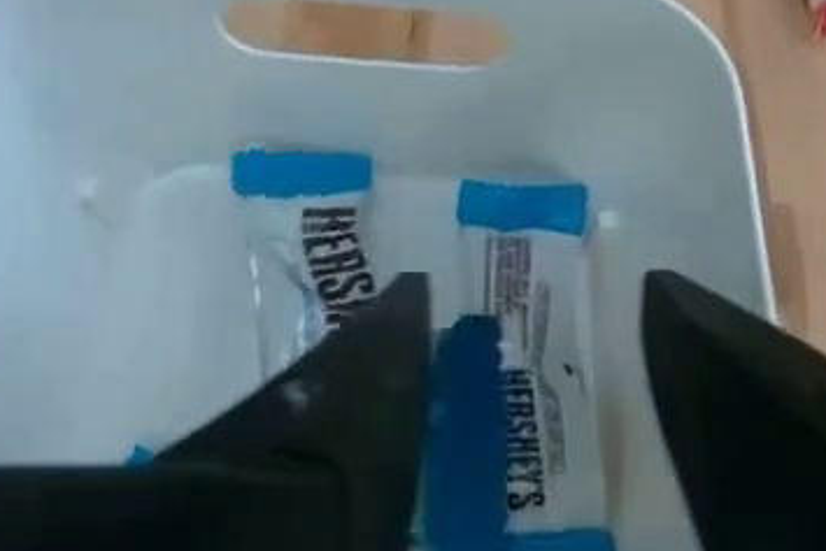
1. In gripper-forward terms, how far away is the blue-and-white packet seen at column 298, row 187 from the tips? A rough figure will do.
7 centimetres
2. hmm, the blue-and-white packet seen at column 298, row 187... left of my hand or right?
left
